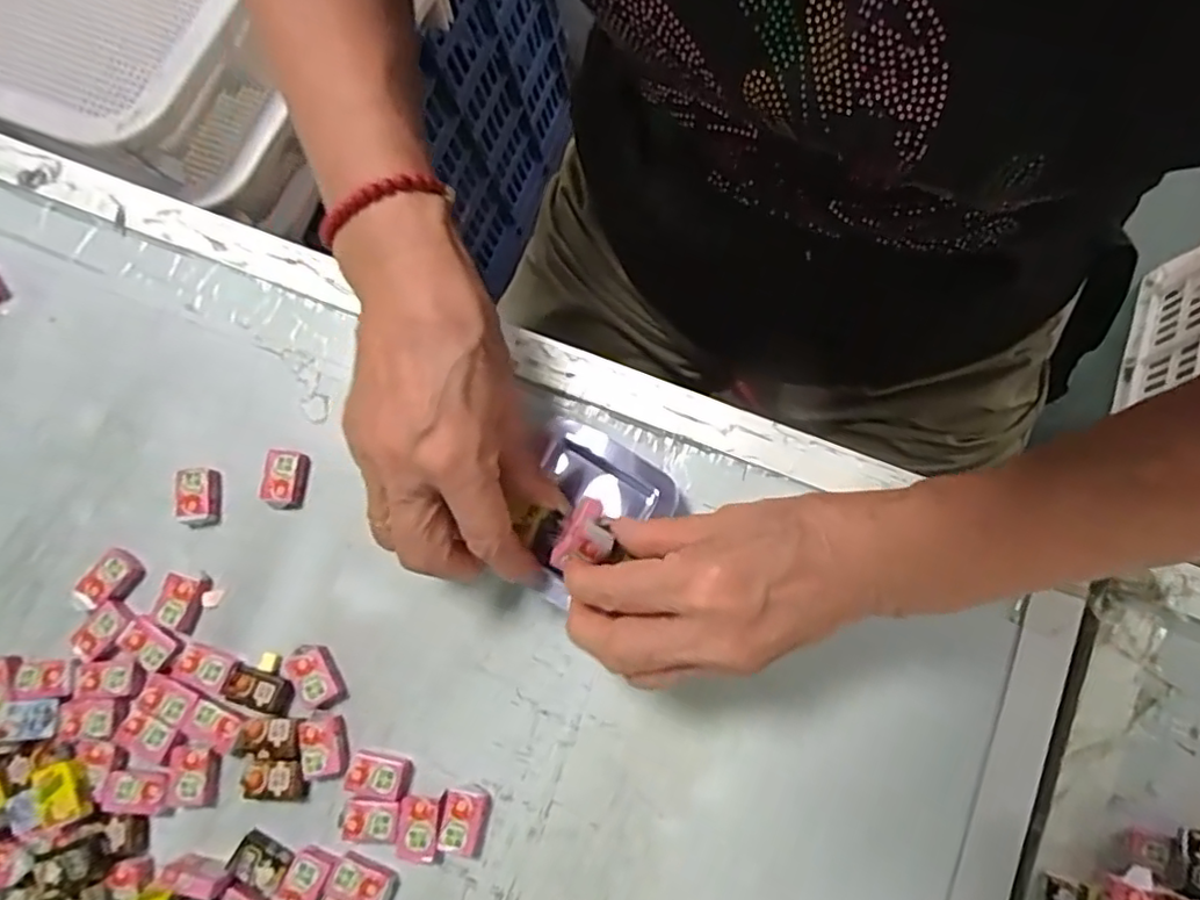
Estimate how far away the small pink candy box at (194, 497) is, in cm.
33.6
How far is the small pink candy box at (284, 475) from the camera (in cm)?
33.8
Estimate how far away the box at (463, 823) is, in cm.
30.6
